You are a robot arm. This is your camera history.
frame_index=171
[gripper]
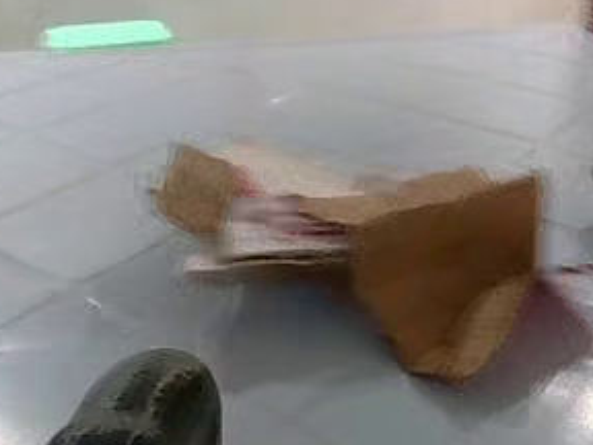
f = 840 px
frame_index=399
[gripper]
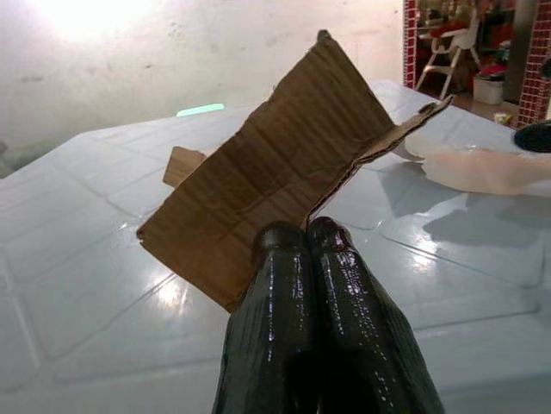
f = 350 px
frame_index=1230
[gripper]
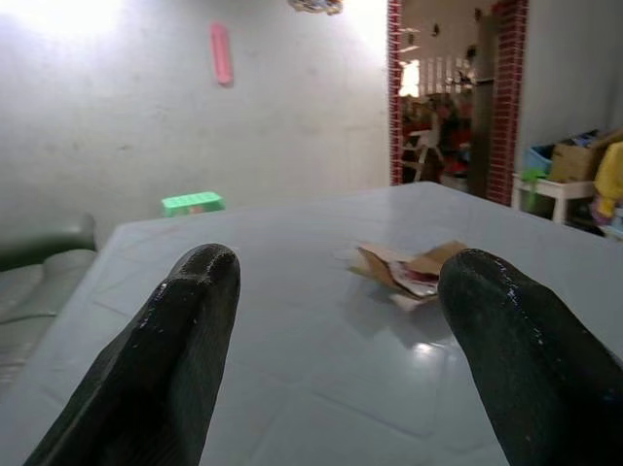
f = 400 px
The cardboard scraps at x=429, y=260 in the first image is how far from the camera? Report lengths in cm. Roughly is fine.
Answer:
33 centimeters
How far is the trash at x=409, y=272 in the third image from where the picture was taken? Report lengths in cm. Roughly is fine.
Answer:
43 centimeters
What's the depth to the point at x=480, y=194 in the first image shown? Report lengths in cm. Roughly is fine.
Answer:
35 centimeters
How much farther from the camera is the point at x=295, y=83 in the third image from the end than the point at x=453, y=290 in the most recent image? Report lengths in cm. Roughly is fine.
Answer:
73 centimeters
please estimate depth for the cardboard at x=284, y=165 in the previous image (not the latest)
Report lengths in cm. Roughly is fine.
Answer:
15 centimeters
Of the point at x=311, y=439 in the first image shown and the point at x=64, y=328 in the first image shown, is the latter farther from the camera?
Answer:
yes
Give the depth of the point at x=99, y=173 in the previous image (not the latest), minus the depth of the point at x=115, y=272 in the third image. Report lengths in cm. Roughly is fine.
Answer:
-8 centimeters
